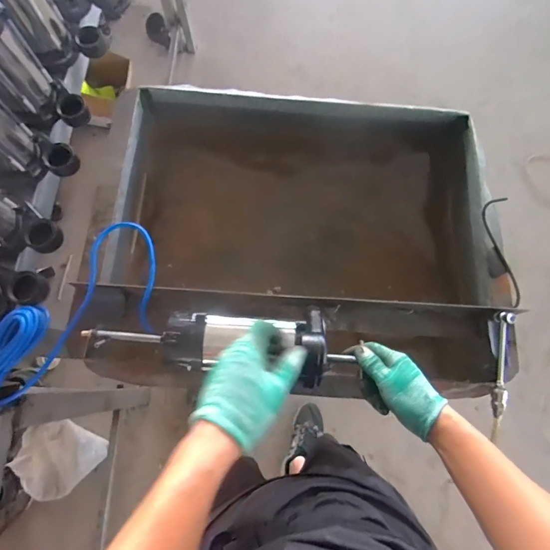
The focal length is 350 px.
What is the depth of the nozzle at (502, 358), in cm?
58.7
